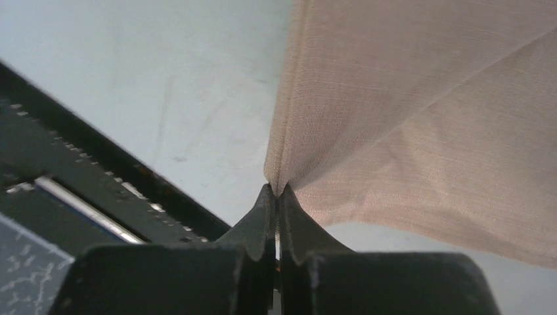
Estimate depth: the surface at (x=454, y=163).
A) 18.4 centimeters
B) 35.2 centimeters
A
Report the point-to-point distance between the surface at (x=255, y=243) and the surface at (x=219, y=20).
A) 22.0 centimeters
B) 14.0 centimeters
B
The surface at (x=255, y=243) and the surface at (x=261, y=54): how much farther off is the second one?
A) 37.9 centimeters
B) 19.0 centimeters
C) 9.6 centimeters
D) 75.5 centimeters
C
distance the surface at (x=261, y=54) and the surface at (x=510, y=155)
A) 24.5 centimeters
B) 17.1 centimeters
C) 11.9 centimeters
B
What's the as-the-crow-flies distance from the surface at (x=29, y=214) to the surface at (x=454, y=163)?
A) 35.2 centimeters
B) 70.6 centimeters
A
